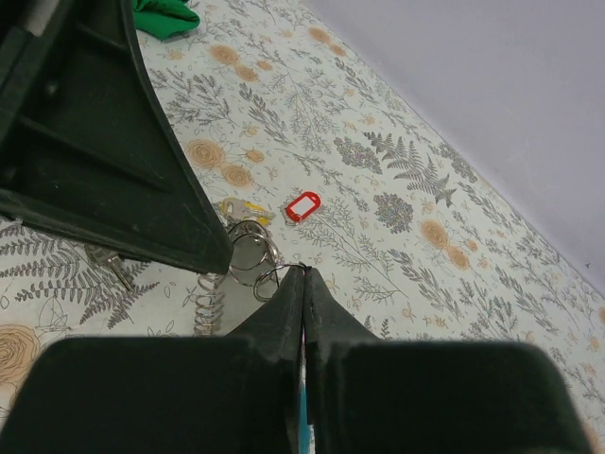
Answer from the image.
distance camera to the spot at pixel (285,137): 17.6 inches.
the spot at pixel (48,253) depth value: 10.9 inches.
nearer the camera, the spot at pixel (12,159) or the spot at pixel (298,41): The spot at pixel (12,159).
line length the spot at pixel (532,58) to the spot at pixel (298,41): 13.1 inches.
